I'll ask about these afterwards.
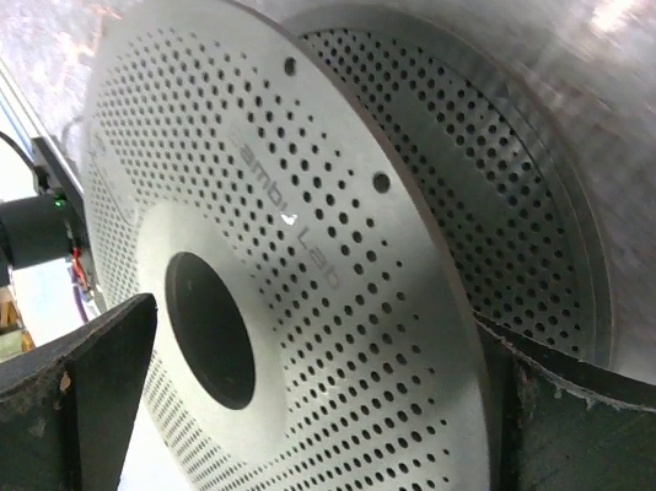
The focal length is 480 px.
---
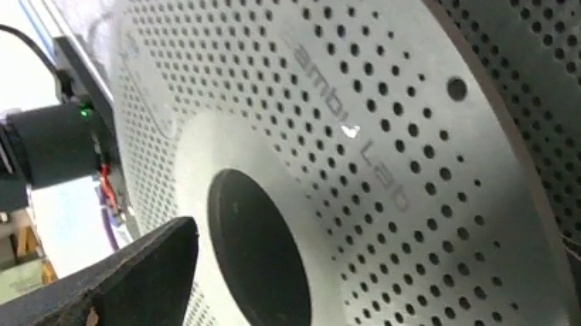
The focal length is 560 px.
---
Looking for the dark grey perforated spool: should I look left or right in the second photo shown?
right

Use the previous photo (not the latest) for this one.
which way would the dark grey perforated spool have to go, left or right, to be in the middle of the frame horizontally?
left

